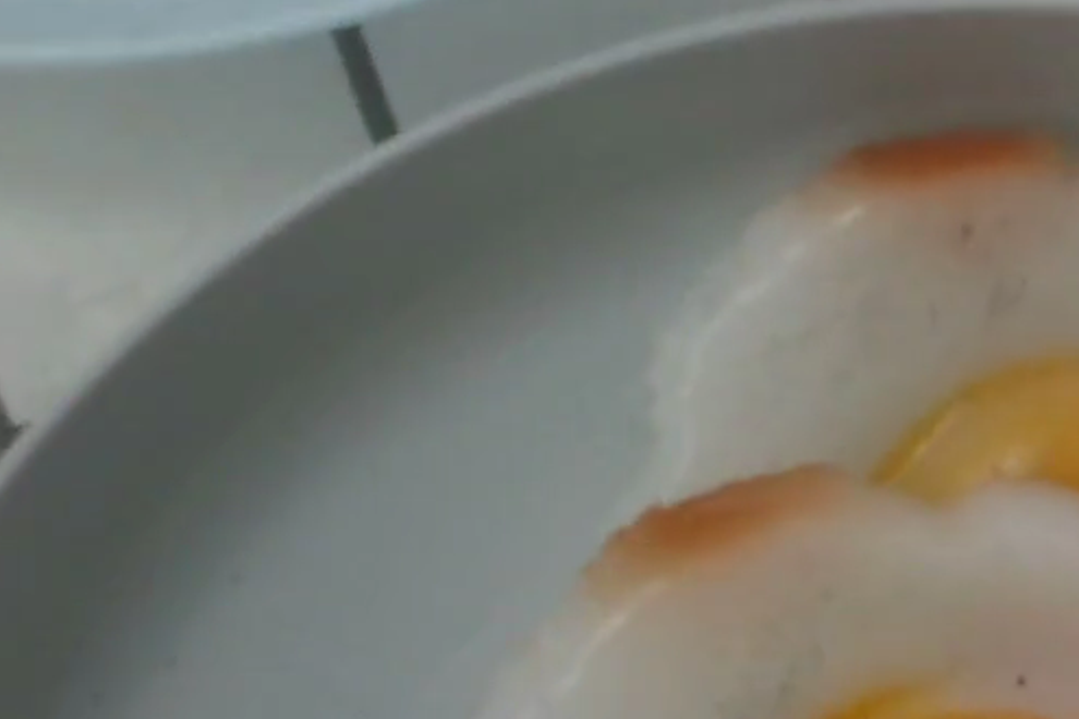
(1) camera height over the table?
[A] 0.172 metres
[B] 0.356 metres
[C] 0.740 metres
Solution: A
